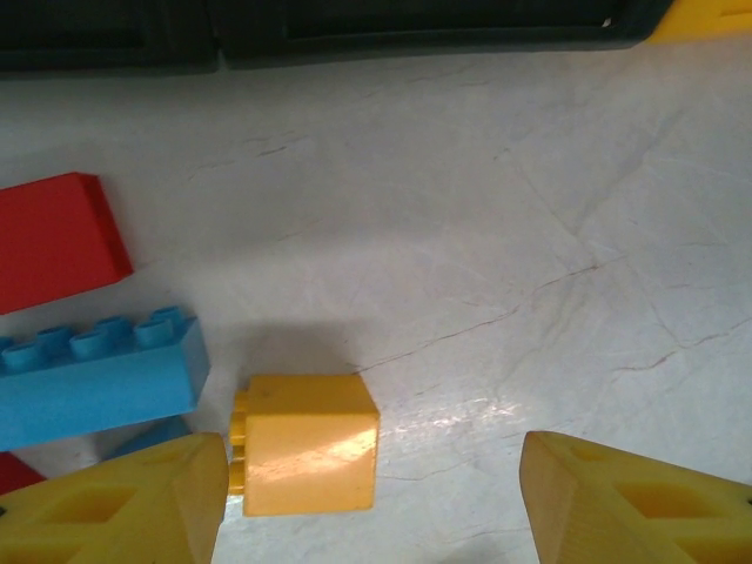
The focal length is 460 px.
Query: Which half of the photo should I crop off to keep the red brick at (59,241), left or right?
A) right B) left
Result: A)
Query: Would swinging the camera left bring the red brick at (59,241) closer to the middle of the image?
A) yes B) no
Result: A)
Query: Compared with the left side of the image, does the right side show less or more of the blue brick at (100,376)?
A) less B) more
Result: A)
